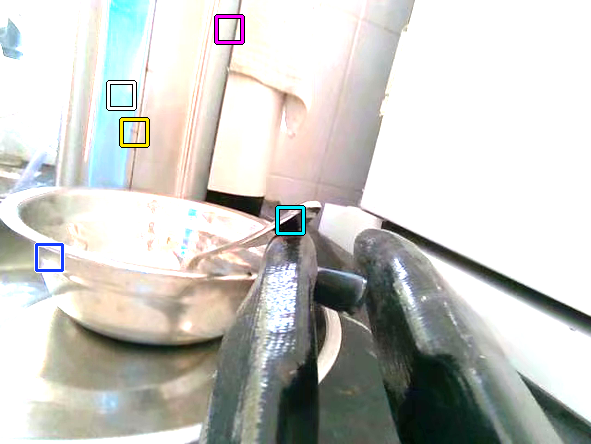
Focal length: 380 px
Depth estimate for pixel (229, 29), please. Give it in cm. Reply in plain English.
Looking through the camera, pixel (229, 29) is about 26.1 cm away.
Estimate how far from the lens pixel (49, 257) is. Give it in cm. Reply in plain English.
The range from the camera to pixel (49, 257) is 14.1 cm.
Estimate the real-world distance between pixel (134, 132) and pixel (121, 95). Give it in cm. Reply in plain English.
The direct distance between pixel (134, 132) and pixel (121, 95) works out to 2.5 cm.
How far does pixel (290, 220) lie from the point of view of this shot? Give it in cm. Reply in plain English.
From the lens, pixel (290, 220) is about 10.1 cm away.
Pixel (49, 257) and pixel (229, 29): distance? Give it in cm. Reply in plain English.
The direct distance between pixel (49, 257) and pixel (229, 29) works out to 20.0 cm.
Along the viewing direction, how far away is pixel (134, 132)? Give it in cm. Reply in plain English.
In this image, the depth of pixel (134, 132) is roughly 25.7 cm.
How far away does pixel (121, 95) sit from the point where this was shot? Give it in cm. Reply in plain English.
Seen from the camera, pixel (121, 95) lies at a depth of 24.9 cm.
